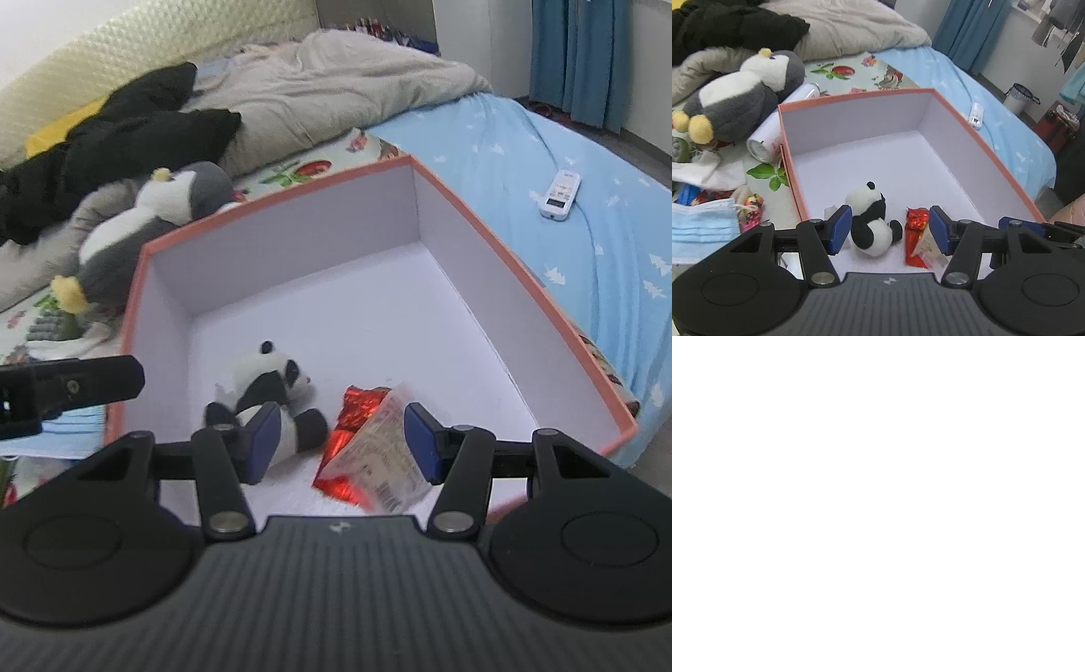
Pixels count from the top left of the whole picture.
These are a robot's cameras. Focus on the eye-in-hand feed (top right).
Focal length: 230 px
Input: From where this photo was taken, how far away is the spray can near (765, 146)?
Output: From the viewpoint of this photo, the spray can near (765, 146) is 34.9 cm away.
Input: I want to know how far the red foil packet near (916, 222) is from the camera.
Output: The red foil packet near (916, 222) sits 35.5 cm from the camera.
Input: For this image, determine the depth of the box near (861, 98).
Output: The box near (861, 98) appears at a camera distance of 38.2 cm.
Input: Farther one, pixel (858, 151) or the penguin toy near (739, 100)?
Output: Out of pixel (858, 151) and the penguin toy near (739, 100), the one further from the camera is pixel (858, 151).
Input: Where along the depth axis is pixel (1015, 259), counting from the camera?
Output: Relative to the camera, pixel (1015, 259) sits at a depth of 6.2 cm.
Input: What's the depth to pixel (1015, 96)?
Output: Pixel (1015, 96) lies at roughly 175.3 cm from the camera.
